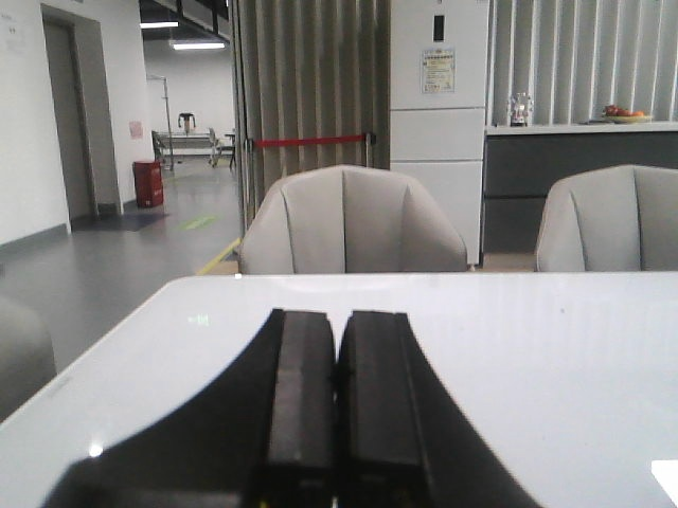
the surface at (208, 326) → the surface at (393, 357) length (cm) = 66.5
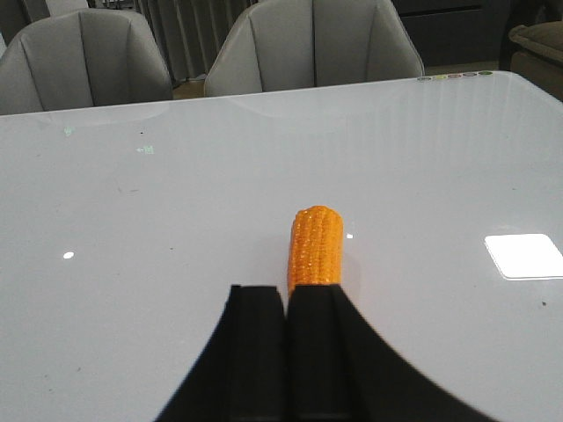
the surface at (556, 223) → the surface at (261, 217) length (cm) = 28.6
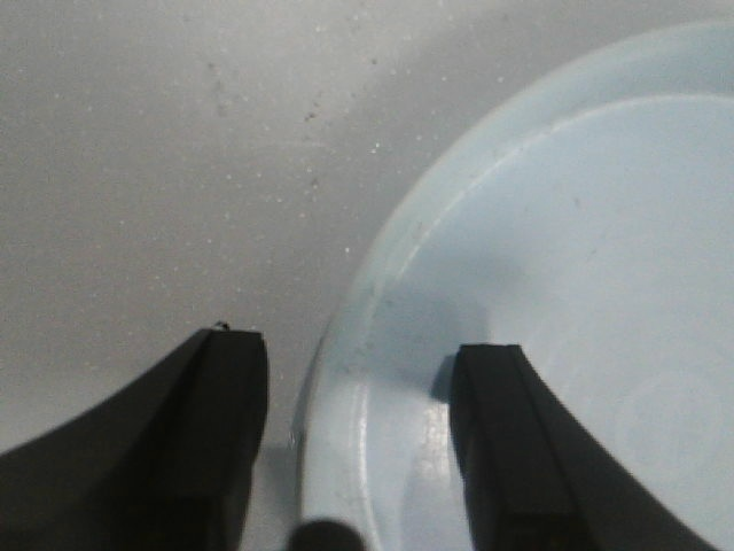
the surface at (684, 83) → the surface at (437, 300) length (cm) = 7.6
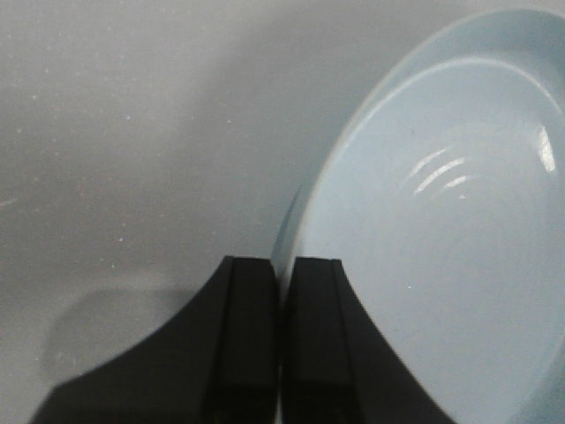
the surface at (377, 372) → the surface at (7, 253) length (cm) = 10.1
